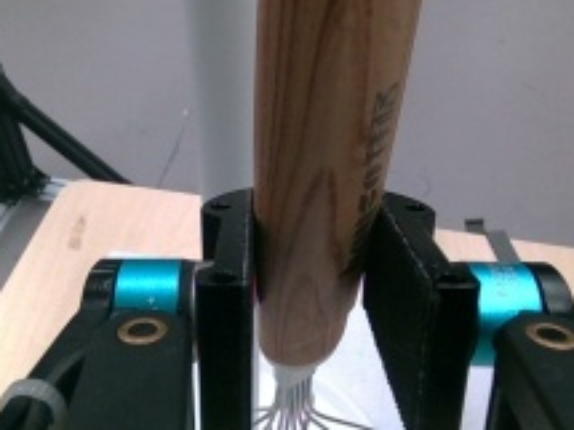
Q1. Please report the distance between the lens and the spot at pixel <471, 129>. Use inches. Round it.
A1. 68

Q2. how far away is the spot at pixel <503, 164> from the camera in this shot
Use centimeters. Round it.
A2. 162

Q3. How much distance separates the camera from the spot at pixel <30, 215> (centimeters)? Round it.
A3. 138

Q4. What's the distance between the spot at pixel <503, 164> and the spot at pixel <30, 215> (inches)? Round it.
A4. 49

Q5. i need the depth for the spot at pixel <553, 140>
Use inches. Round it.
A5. 67

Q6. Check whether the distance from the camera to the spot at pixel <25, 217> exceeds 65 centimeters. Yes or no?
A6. Yes.

